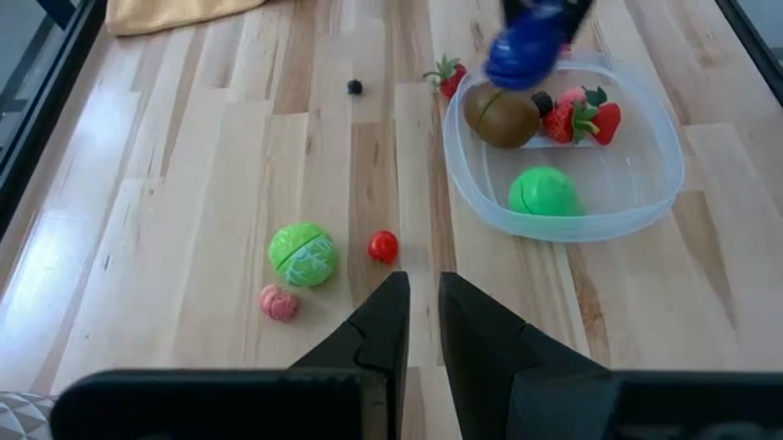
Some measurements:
Q: The kiwi: lateral and vertical shift needed to align the TCP?
A: Right: 7.9 cm, up: 2.6 cm
Q: does the cabbage fall within 40 cm of gripper tips
A: Yes
Q: If the end effector travels 40 cm straight along where it's pointed, does it stop short of the tub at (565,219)?
A: No
Q: What's the straight-line gap from fingertip to the small red ball?
A: 20.3 cm
Q: Sideways, where's the tub compared to the fingertips?
A: Right: 11.6 cm
Q: How far away along the pointing direction is the kiwi from the gripper fingertips?
A: 24.5 cm
